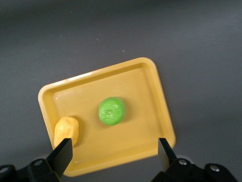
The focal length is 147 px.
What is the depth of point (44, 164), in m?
0.104
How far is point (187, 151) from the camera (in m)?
0.422
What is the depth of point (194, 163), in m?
0.422
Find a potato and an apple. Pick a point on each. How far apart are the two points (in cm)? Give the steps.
Potato: at (67, 131), depth: about 36.1 cm
Apple: at (112, 110), depth: about 36.8 cm
Gap in the image plane: about 12.3 cm
Depth gap = 36.8 - 36.1 = 0.7 cm
Straight-line distance = sqrt(gap in the image plane^2 + depth gap^2) = sqrt(12.3^2 + 0.7^2) = 12.3 cm
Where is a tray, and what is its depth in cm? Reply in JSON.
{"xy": [147, 129], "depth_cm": 42.0}
